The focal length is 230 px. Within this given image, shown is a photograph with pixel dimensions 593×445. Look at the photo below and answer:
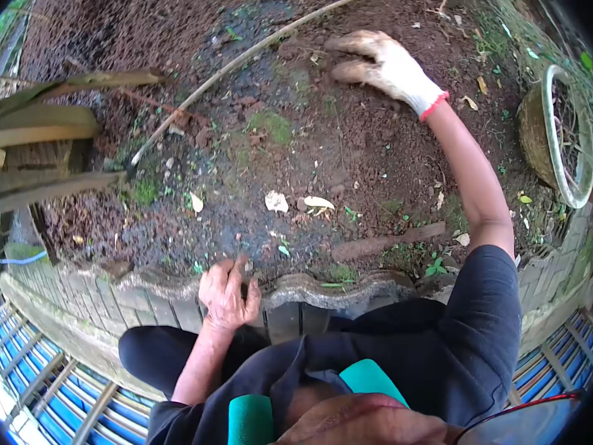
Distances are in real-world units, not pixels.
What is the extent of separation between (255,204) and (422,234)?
31.6 cm

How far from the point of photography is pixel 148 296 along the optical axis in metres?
0.65

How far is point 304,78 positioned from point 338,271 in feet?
1.11

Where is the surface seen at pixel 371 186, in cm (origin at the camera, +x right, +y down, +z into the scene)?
(12.5, -5.9, 36.0)

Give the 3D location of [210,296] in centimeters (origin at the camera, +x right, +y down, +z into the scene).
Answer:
(-13.0, 11.4, 31.6)

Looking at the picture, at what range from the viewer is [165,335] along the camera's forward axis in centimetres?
35.2

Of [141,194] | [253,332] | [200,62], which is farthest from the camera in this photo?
[253,332]

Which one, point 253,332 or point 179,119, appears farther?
point 253,332

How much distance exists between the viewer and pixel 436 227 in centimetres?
39.7

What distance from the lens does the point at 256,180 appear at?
371mm

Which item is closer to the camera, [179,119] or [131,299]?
[179,119]

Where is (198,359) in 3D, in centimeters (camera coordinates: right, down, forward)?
(-15.9, 22.9, 30.1)

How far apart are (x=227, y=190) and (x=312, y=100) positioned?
207 millimetres

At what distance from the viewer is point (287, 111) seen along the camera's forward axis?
1.082 feet

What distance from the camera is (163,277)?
0.38 m

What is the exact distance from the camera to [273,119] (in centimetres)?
33.1

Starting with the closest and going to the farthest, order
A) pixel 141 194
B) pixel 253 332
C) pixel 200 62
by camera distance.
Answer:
pixel 200 62, pixel 141 194, pixel 253 332

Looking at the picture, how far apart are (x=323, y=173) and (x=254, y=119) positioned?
5.62 inches

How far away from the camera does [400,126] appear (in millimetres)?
328

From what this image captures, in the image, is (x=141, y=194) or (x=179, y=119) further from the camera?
(x=141, y=194)

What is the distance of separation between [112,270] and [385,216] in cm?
57.8

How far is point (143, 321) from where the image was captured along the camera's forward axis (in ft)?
2.27

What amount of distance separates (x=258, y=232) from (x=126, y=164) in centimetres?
27.8
